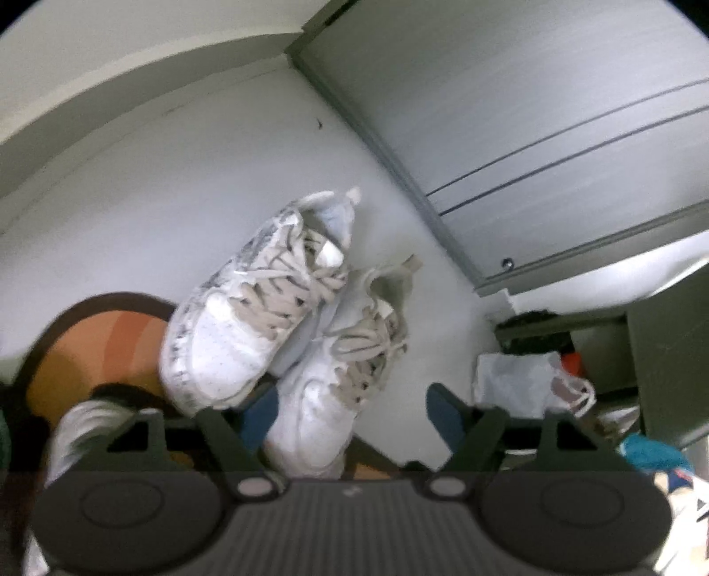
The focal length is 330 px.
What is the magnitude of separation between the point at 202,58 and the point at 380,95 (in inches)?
14.41

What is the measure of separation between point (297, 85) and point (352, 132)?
0.155m

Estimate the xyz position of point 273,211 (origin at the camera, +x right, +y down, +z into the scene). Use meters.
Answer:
(-0.106, -0.138, 0.422)

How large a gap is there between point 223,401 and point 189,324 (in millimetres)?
73

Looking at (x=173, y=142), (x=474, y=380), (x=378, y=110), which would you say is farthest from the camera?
(x=474, y=380)

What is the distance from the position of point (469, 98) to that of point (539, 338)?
24.87 inches

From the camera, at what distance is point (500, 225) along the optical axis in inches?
26.29

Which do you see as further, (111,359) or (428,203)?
(428,203)

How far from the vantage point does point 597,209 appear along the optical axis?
52.8 centimetres

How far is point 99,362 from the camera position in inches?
9.04

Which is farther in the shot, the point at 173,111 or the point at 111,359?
the point at 173,111

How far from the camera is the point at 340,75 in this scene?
1.773 feet

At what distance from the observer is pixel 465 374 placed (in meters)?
0.681

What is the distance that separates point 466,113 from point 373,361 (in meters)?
0.512

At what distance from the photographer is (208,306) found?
0.269 metres

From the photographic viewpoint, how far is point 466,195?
0.649 metres

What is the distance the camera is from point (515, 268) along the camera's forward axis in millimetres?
729

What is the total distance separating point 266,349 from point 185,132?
31.1 centimetres

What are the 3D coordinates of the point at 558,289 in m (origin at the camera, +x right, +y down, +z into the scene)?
(0.520, -0.060, 0.708)

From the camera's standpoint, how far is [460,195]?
657 mm

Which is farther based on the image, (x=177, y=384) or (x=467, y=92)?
(x=467, y=92)

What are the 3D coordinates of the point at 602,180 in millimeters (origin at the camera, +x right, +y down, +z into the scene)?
(510, -270, 479)

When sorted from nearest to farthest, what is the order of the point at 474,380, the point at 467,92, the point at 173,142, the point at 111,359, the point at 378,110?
the point at 111,359 → the point at 173,142 → the point at 467,92 → the point at 378,110 → the point at 474,380
